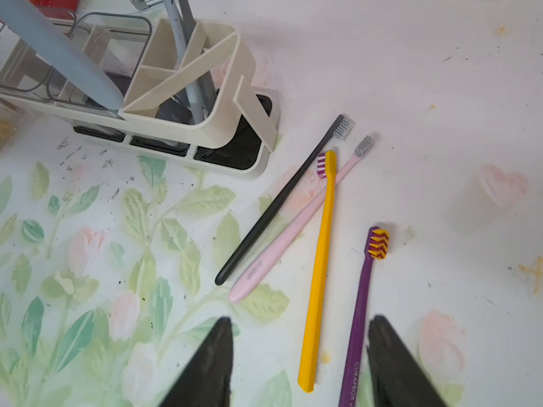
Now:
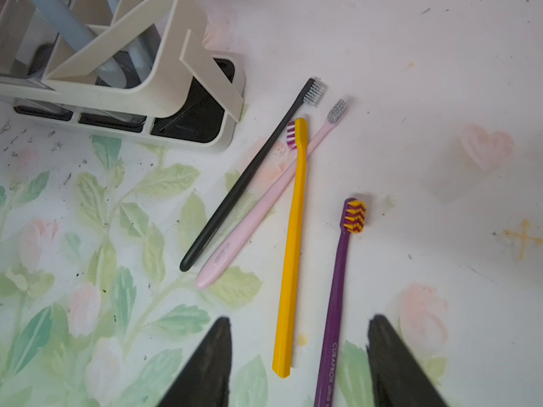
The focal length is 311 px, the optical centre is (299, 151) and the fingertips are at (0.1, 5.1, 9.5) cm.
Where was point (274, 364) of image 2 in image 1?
[300, 379]
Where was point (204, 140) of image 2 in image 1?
[242, 167]
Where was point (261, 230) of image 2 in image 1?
[290, 251]
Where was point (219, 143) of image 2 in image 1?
[255, 170]
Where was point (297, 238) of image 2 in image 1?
[324, 260]
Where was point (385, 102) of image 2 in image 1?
[408, 140]
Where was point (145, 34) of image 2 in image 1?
[202, 76]
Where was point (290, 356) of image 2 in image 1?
[314, 373]
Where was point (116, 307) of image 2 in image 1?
[153, 315]
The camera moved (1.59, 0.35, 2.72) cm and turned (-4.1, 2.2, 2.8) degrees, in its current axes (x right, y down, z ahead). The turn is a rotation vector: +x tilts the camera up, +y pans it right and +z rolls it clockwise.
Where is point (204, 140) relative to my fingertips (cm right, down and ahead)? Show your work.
Same point in image 1: (242, 167)
Lens distortion: small
Corrected for the turn = (242, 167) rotated by (4.1, -2.2, -2.8) degrees = (230, 148)
Disparity in x = 230 - 204 = 26 px
Pixels from centre = 230 - 299 = -69 px
Depth = (focal length × move right - pixels from centre × move ahead) / disparity = (311 × 1.59 - (-69) × 2.72) / 26 = (494.49 - (-187.68)) / 26 = 682.17 / 26 = 26.2 cm
Right of the camera = (x - centre x) × depth / focal length = (204 - 299) × 26.2 / 311 = -8.0 cm
Down from the camera = (y - centre y) × depth / focal length = (140 - 151) × 26.2 / 311 = -0.9 cm
Offset = (right, down, depth) - fingertips = (-8.0, -0.9, 26.2) - (0.1, 5.1, 9.5) = (-8.1, -6.0, 16.7) cm
Would closing now pinch that exact spot? no
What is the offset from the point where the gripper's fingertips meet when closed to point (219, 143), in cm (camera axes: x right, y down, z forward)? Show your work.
Same point in image 1: (255, 170)
Lens distortion: small
Corrected for the turn = (255, 170) rotated by (4.1, -2.2, -2.8) degrees = (243, 150)
Disparity in x = 243 - 219 = 24 px
Pixels from centre = 243 - 299 = -56 px
Depth = (focal length × move right - pixels from centre × move ahead) / disparity = (311 × 1.59 - (-56) × 2.72) / 24 = (494.49 - (-152.32)) / 24 = 646.81 / 24 = 27.0 cm
Right of the camera = (x - centre x) × depth / focal length = (219 - 299) × 27.0 / 311 = -6.9 cm
Down from the camera = (y - centre y) × depth / focal length = (143 - 151) × 27.0 / 311 = -0.7 cm
Offset = (right, down, depth) - fingertips = (-6.9, -0.7, 27.0) - (0.1, 5.1, 9.5) = (-7.0, -5.8, 17.5) cm
Would closing now pinch that exact spot? no
